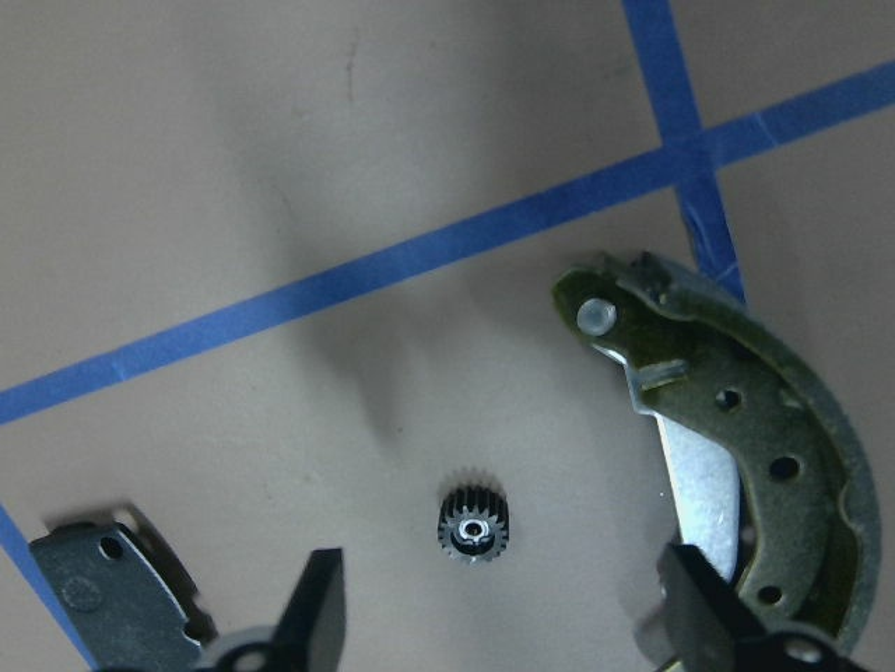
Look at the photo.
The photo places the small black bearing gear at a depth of 0.196 meters.
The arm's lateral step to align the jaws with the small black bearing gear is 0.006 meters to the left.
